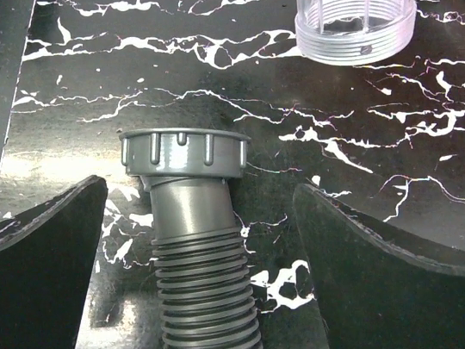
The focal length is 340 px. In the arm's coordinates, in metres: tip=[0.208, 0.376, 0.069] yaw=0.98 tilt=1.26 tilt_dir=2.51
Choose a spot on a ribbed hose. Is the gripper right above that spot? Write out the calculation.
Ribbed hose: at (205, 289)
Where the gripper would land: (193, 196)
Error right in the image ≈ 0.006 m
Error up in the image ≈ -0.041 m
Image right, in the arm's axes = (cos(yaw), sin(yaw)) = (cos(0.98), sin(0.98)) = (0.557, 0.830)
Image up, in the arm's axes = (-sin(yaw), cos(yaw)) = (-0.830, 0.557)
Move = error right × image right + error up × image up = 0.006 × (0.557, 0.830) + (-0.041) × (-0.830, 0.557) = (0.037, -0.018) m
Goal = tip + move = (0.208, 0.376) + (0.037, -0.018) = (0.245, 0.358) m
Distance to move = √(0.037² + (-0.018)²) = 0.041 m
Lined up (within 0.02 m)? 0.041 ≥ 0.02, so no
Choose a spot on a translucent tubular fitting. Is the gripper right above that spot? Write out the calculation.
Translucent tubular fitting: at (356, 16)
Where the gripper would land: (193, 196)
Error right in the image ≈ 0.071 m
Error up in the image ≈ 0.073 m
Image right, in the arm's axes = (cos(yaw), sin(yaw)) = (cos(0.98), sin(0.98)) = (0.557, 0.830)
Image up, in the arm's axes = (-sin(yaw), cos(yaw)) = (-0.830, 0.557)
Move = error right × image right + error up × image up = 0.071 × (0.557, 0.830) + 0.073 × (-0.830, 0.557) = (-0.021, 0.100) m
Goal = tip + move = (0.208, 0.376) + (-0.021, 0.100) = (0.187, 0.476) m
Distance to move = √((-0.021)² + 0.100²) = 0.102 m
Lined up (within 0.02 m)? 0.102 ≥ 0.02, so no
